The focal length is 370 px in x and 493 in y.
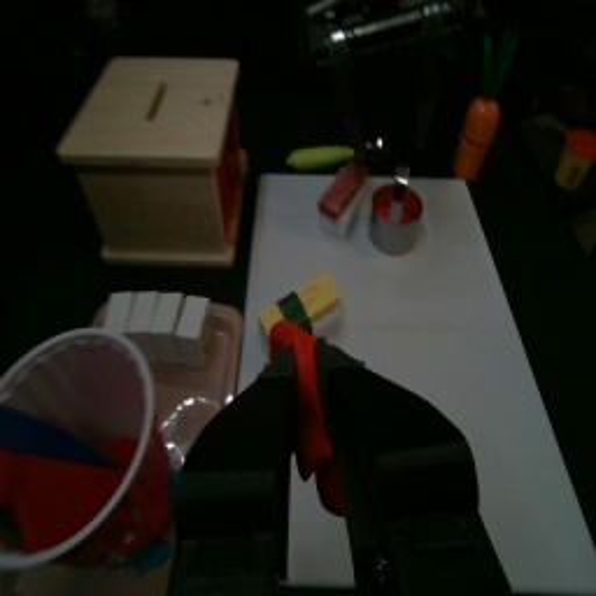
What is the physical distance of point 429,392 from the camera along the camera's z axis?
33.0 cm

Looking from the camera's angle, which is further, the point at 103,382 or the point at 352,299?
the point at 352,299

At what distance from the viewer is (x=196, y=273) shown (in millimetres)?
397

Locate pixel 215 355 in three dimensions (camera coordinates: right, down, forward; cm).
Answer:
(-7.9, 3.8, 34.5)

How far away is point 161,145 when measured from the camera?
1.082 ft

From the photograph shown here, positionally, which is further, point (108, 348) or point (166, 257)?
point (166, 257)

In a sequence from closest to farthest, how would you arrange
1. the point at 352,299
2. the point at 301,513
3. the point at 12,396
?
the point at 12,396 → the point at 301,513 → the point at 352,299

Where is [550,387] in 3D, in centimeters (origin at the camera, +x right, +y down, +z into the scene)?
(23.3, 6.0, 33.4)

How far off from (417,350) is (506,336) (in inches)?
3.60

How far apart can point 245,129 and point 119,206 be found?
0.223 metres

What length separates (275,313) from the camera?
32.2cm

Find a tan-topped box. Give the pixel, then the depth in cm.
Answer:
(164,152), 32.5 cm

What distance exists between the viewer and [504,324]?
1.201ft

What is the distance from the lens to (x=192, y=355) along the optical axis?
1.058 ft

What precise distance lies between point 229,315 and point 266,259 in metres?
0.075

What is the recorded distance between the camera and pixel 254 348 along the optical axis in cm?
35.3

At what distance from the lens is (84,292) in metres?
0.384

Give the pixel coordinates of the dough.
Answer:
(292, 345)

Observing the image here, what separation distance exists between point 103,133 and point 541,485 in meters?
0.446
